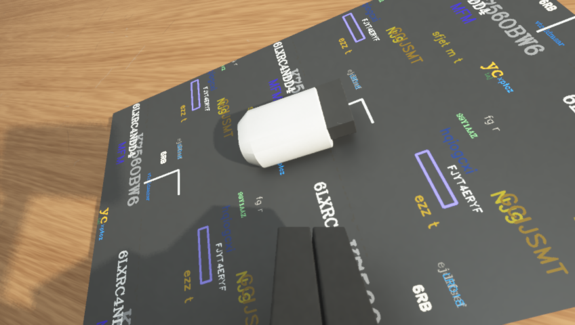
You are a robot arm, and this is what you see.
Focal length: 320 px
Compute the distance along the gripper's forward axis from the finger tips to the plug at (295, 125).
45mm.
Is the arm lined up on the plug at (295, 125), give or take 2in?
Yes.
